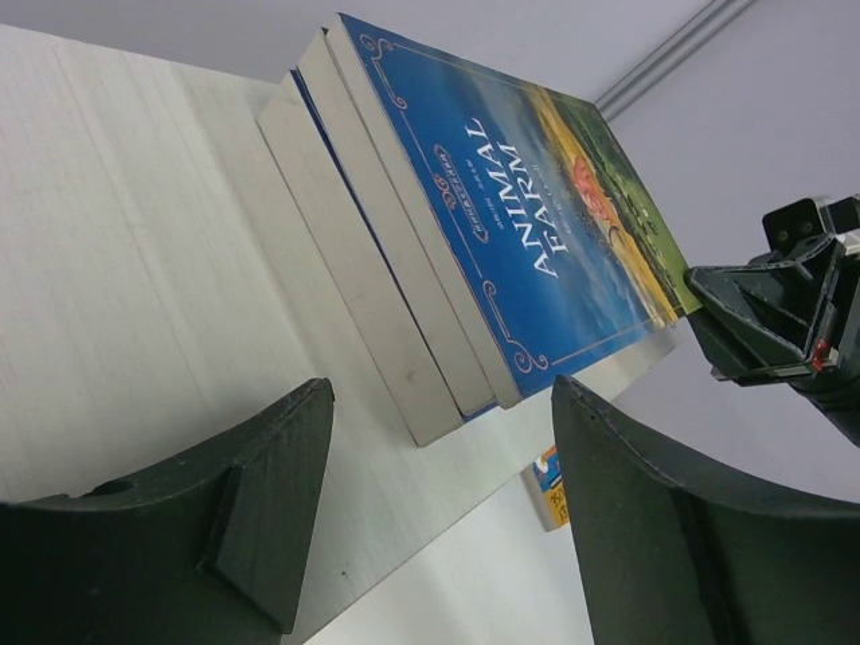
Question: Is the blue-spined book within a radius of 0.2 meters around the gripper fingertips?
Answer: yes

